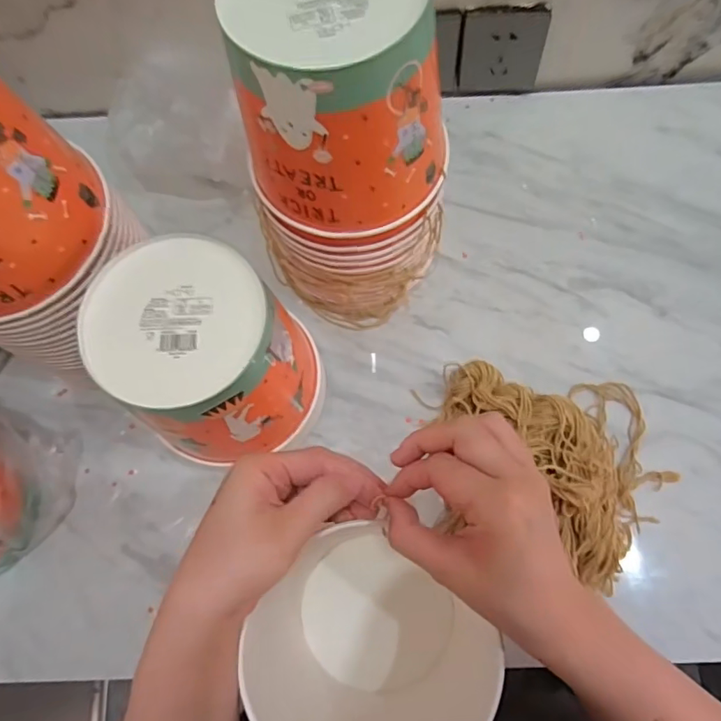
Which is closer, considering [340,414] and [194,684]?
[194,684]

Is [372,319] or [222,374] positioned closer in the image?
[222,374]

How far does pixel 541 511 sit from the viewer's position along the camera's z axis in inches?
10.77

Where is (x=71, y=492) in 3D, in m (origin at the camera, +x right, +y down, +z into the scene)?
(-0.268, 0.125, 0.490)

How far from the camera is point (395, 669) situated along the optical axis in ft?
1.353

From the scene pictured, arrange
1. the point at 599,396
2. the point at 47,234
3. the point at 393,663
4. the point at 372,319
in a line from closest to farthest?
the point at 47,234 → the point at 393,663 → the point at 599,396 → the point at 372,319

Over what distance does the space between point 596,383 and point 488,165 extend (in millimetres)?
265

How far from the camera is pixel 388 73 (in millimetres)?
329

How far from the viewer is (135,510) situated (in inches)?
19.12

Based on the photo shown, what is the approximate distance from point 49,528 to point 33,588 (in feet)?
0.176

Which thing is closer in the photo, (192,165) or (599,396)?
(599,396)

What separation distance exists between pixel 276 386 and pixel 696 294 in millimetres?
428

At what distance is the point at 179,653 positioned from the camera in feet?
0.901

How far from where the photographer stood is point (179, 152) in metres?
0.574

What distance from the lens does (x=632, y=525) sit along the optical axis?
44.3cm

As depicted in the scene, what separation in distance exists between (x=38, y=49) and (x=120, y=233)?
31.3 cm

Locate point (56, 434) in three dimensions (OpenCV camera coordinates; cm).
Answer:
(-28.9, 7.3, 50.7)

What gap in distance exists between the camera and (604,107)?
610 mm

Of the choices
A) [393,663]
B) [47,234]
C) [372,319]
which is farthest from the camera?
[372,319]

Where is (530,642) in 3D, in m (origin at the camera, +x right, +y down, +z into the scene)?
(0.095, 0.158, 0.274)

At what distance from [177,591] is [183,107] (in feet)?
1.429

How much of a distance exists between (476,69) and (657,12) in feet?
0.597

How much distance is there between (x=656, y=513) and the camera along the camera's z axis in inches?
17.70
